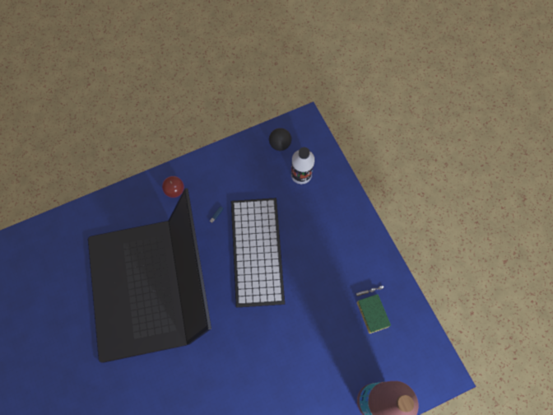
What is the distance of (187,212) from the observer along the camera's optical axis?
1.236 m

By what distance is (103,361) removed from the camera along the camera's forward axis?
50.75 inches

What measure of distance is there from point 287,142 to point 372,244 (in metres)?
0.371

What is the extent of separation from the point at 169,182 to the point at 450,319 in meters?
1.365

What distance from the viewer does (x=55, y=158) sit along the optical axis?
238.7 centimetres

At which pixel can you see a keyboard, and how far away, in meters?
[257,253], 1.391 meters

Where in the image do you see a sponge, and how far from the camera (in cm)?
[374,314], 132.4 cm

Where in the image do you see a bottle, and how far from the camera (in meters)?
[388,399], 1.029 meters

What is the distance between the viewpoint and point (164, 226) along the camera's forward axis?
141.7 cm

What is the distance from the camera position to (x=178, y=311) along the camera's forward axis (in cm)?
133.5

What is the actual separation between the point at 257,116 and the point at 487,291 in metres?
1.292

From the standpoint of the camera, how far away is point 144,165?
2.380m

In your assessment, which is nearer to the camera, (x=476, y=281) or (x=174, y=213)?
(x=174, y=213)

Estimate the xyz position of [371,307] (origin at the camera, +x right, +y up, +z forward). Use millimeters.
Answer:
(244, -257, 1330)

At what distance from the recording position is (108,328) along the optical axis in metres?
1.317

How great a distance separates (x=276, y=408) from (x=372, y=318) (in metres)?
0.330

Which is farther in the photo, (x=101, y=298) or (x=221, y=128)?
(x=221, y=128)

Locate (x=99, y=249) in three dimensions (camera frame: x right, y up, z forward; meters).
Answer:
(-0.489, -0.117, 1.391)

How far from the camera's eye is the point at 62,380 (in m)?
1.282

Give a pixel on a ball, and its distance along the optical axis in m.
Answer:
(280,139), 1.458 m
